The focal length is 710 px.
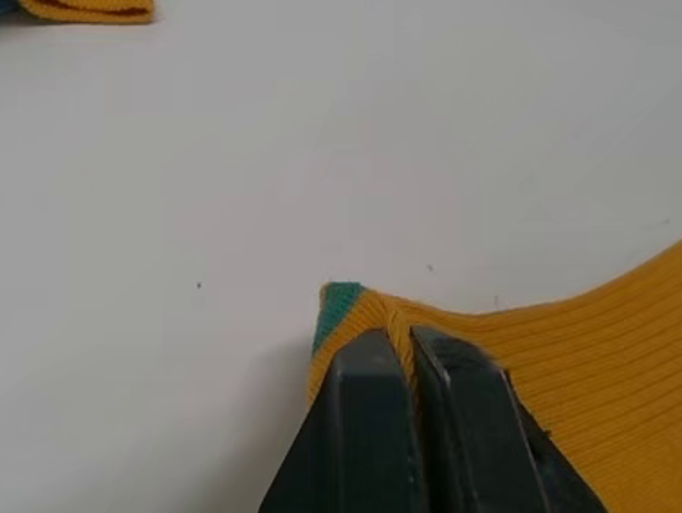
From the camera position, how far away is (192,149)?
0.590 feet

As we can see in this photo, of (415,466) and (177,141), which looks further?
(177,141)

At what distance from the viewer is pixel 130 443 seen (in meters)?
0.128

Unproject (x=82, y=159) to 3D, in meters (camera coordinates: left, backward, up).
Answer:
(0.061, -0.169, 0.023)

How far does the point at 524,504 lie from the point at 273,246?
111 millimetres

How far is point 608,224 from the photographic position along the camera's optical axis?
192 mm

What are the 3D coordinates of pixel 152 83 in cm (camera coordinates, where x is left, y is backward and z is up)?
(5.0, -19.1, 4.6)

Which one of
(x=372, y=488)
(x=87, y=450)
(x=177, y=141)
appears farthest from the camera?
(x=177, y=141)

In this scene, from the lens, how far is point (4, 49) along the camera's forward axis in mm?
186

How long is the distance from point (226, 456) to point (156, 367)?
0.075ft

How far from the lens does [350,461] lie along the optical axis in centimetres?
6.4

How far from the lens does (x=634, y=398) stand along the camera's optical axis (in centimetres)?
13.8

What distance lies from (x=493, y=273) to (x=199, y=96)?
90mm

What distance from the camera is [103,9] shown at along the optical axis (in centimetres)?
19.9

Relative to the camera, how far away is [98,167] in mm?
169

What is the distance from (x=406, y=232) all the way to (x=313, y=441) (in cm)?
11.3

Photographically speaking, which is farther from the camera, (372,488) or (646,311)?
(646,311)

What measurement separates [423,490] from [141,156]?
0.436 ft

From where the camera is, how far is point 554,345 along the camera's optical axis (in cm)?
14.0

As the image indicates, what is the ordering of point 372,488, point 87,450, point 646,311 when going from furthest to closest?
point 646,311 > point 87,450 > point 372,488

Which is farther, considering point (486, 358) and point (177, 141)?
point (177, 141)

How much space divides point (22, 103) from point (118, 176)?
0.032 meters

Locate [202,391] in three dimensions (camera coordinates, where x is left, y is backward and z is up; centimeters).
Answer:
(2.7, -13.8, -2.6)
